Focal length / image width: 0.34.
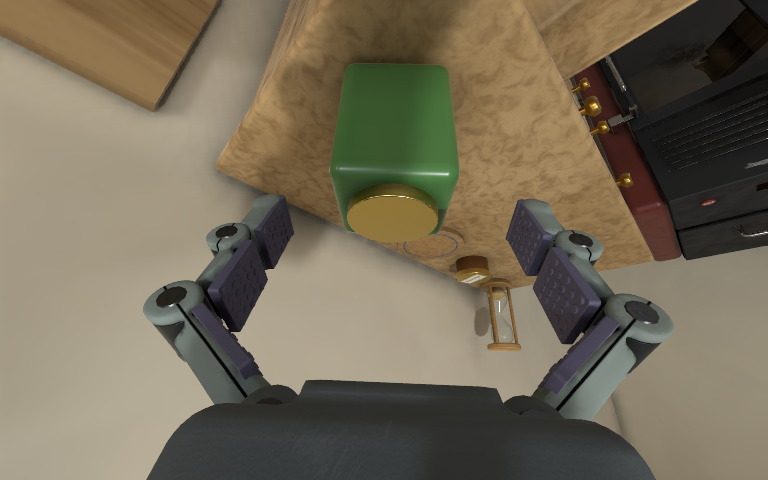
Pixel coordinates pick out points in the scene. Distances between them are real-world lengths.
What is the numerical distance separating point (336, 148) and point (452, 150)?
0.061 m

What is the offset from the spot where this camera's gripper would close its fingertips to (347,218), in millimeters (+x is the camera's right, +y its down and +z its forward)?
(-29, -1, 29)

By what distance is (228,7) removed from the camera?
0.384m

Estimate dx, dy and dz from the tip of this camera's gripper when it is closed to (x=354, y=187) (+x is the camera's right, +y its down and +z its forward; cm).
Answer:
(-2.3, -1.7, 1.5)

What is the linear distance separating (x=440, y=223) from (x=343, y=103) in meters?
0.094

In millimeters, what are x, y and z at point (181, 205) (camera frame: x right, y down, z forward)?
(-192, -33, 271)

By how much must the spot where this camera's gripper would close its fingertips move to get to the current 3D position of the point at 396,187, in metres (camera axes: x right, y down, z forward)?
(-0.001, -0.016, 0.009)

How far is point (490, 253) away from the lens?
1.457 ft

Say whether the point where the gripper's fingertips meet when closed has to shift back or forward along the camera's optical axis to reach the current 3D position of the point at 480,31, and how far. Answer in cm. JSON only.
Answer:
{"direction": "forward", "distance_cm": 3.1}

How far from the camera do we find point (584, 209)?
0.329m

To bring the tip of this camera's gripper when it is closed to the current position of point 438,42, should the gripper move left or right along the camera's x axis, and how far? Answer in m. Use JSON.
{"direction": "right", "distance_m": 0.026}

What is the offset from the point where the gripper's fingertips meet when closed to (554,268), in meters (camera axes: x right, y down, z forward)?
(0.053, 0.022, -0.039)

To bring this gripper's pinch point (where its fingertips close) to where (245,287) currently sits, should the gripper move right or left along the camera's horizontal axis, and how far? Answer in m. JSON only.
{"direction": "left", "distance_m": 0.056}

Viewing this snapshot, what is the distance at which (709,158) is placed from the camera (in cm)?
70.3

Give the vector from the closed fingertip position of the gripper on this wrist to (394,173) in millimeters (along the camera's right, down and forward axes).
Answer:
(-2, -22, 7)

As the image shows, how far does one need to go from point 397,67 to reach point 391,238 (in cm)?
10.8

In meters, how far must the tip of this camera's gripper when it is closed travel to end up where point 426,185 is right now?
0.025

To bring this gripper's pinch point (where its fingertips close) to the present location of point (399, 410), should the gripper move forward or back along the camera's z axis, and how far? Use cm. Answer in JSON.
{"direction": "back", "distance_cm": 9.0}

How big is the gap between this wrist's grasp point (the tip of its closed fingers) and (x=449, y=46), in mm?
120

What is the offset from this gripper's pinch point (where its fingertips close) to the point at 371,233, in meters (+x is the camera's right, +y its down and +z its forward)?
(-0.015, 0.008, 0.044)
